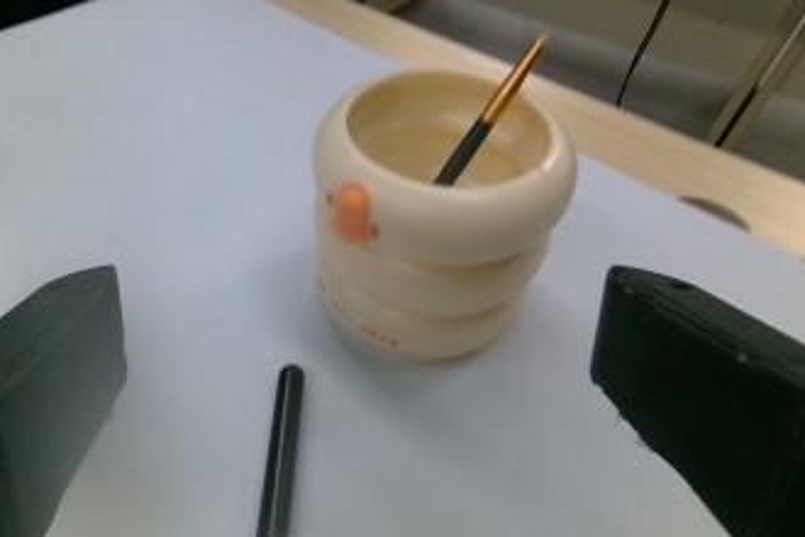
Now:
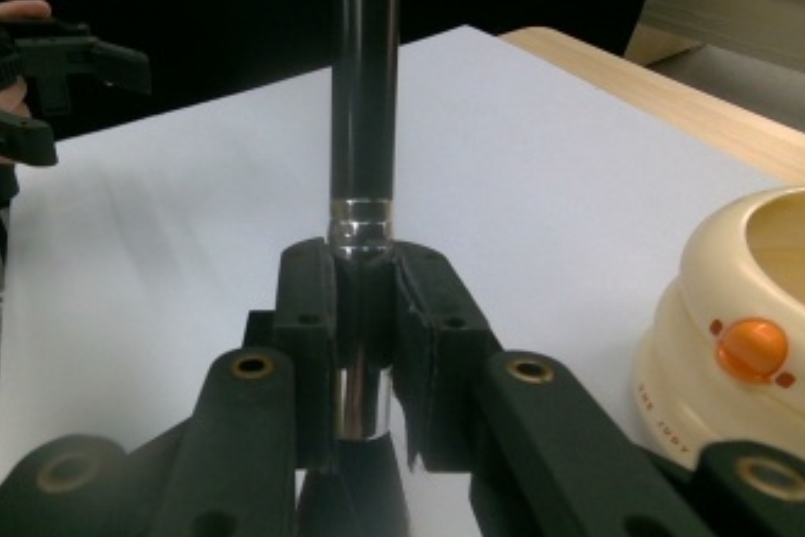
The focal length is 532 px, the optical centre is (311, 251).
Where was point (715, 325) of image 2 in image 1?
[329, 198]
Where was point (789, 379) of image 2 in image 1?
[376, 230]
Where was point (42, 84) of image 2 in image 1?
out of view
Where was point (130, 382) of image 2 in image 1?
out of view
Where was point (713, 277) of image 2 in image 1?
[325, 156]
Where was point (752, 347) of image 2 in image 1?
[349, 210]
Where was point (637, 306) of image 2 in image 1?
hidden
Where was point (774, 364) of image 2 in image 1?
[364, 220]
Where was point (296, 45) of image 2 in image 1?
[21, 4]
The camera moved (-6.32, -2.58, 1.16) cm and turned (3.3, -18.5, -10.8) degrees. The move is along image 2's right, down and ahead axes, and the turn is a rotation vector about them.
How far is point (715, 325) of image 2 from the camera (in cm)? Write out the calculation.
Match in image 1: (329, 198)
Lens distortion: small
With the camera's turn undone = (329, 198) rotated by (-3.3, 18.5, 10.8) degrees = (515, 248)
Parallax in x = 515 - 715 = -200 px
Pixels from centre = 515 - 311 = 204 px
Depth = (focal length × move right - pixels from centre × move ahead) / parallax = (532 × (-6.32) - 204 × 1.16) / (-200) = (-3362.24 - 236.64) / (-200) = -3598.88 / (-200) = 18.0 cm
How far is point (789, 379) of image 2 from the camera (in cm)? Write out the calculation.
Match in image 1: (376, 230)
Lens distortion: small
With the camera's turn undone = (376, 230) rotated by (-3.3, 18.5, 10.8) degrees = (563, 291)
Parallax in x = 563 - 789 = -226 px
Pixels from centre = 563 - 311 = 252 px
Depth = (focal length × move right - pixels from centre × move ahead) / parallax = (532 × (-6.32) - 252 × 1.16) / (-226) = (-3362.24 - 292.32) / (-226) = -3654.56 / (-226) = 16.2 cm
